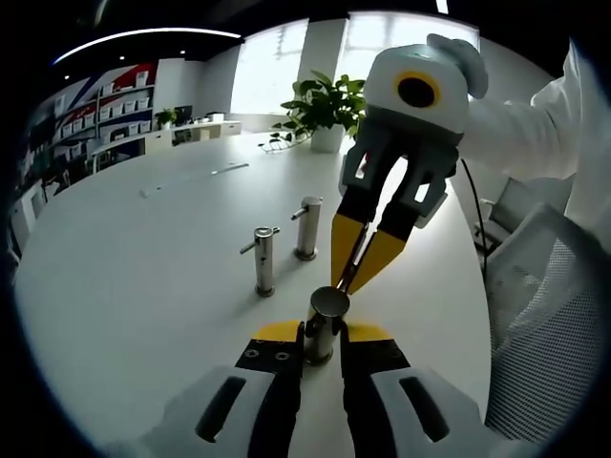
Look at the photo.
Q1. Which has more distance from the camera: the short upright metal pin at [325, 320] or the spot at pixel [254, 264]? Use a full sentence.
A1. Seen from the camera, of the spot at pixel [254, 264] and the short upright metal pin at [325, 320] the further one is the spot at pixel [254, 264].

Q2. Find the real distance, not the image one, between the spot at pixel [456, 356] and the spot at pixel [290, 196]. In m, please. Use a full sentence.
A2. The segment joining the spot at pixel [456, 356] and the spot at pixel [290, 196] has a length of 0.342 meters.

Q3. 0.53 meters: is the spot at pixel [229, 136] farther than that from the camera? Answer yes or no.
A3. yes

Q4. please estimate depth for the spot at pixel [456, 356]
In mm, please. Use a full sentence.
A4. The range from the camera to the spot at pixel [456, 356] is 127 millimeters.

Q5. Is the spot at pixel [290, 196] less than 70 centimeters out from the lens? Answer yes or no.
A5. yes

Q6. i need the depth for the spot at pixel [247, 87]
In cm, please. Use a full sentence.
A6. From the lens, the spot at pixel [247, 87] is about 301.0 centimeters away.

